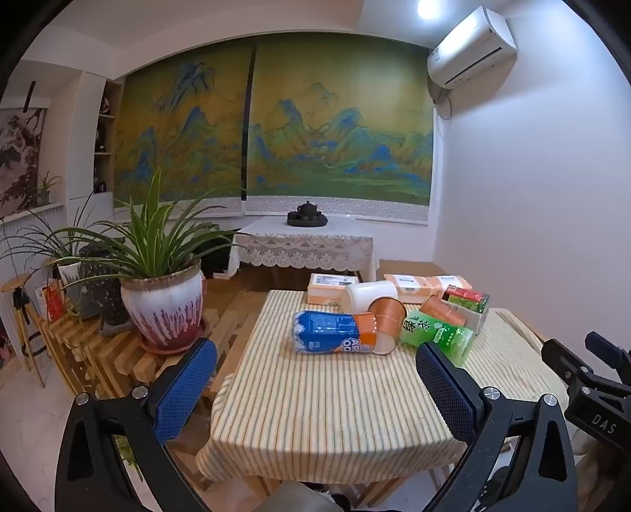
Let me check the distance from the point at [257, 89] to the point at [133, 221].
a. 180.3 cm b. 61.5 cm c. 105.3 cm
a
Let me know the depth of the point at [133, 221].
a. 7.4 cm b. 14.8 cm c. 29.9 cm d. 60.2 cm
c
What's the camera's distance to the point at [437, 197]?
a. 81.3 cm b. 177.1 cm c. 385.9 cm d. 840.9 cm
b
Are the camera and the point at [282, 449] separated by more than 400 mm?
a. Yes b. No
b
